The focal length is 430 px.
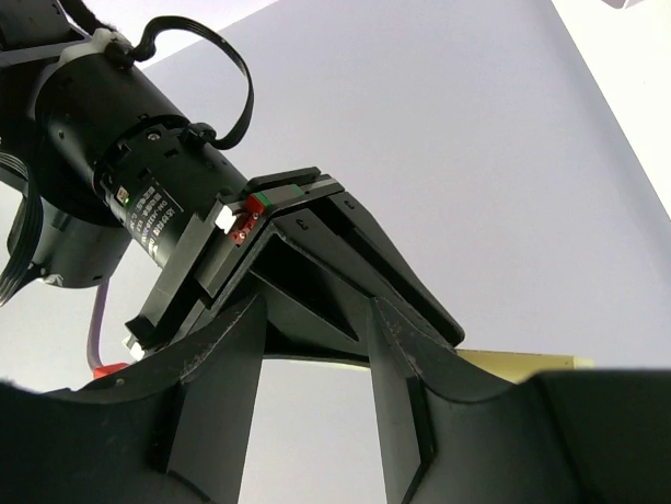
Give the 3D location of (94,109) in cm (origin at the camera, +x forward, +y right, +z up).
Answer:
(18.8, -10.7, 6.3)

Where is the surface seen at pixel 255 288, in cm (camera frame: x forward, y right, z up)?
(16.8, -3.1, -1.4)

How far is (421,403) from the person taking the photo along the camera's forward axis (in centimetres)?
6.9

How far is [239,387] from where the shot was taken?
113 mm

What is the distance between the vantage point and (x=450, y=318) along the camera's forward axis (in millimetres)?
166

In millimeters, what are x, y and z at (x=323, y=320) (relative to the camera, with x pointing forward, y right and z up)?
(163, -5, -26)

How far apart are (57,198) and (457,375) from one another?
0.217m

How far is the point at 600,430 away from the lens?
0.032 meters

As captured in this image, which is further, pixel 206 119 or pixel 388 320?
pixel 206 119

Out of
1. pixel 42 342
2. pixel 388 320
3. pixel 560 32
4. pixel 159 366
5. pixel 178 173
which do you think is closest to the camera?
pixel 159 366

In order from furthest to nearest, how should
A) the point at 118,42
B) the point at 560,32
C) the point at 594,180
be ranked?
the point at 560,32
the point at 594,180
the point at 118,42

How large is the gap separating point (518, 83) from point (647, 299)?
1.161 feet

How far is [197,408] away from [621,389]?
0.224ft

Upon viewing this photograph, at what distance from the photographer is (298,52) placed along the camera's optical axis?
2.557 feet

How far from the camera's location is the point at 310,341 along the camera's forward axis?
17.2 centimetres

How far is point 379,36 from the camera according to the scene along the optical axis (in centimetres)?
73.9

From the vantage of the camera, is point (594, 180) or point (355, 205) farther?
point (594, 180)

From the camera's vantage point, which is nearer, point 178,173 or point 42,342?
point 178,173

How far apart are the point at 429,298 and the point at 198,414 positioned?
11.2cm

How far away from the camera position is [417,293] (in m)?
0.169

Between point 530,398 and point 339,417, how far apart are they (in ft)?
1.949

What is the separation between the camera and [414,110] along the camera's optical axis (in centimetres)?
68.5

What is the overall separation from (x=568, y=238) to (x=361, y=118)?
14.26 inches
